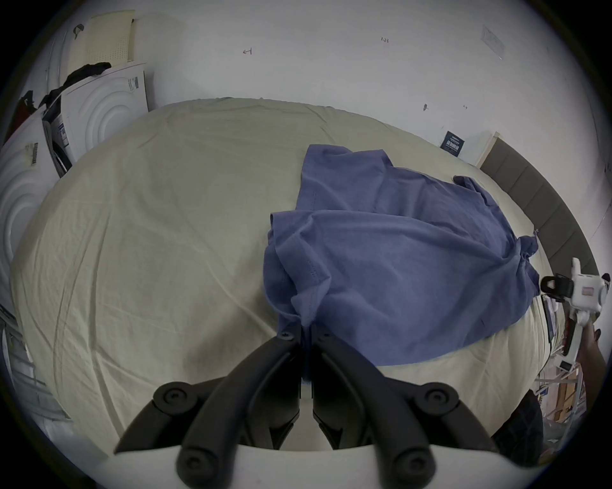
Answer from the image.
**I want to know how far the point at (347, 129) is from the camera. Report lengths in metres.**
0.451

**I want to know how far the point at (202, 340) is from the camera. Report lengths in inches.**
4.1

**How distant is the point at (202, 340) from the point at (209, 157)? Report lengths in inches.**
10.1

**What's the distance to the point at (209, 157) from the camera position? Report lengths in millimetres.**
237

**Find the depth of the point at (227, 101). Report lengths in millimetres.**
563

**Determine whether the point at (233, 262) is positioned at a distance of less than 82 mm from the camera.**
No

